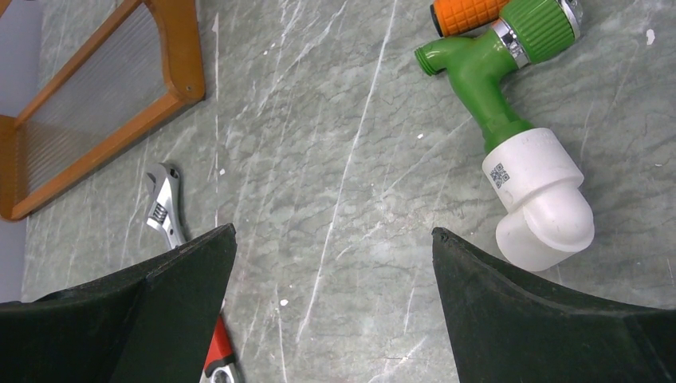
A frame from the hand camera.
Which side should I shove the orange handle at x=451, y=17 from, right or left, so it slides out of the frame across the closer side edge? Left.
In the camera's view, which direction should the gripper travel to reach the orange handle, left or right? Right.
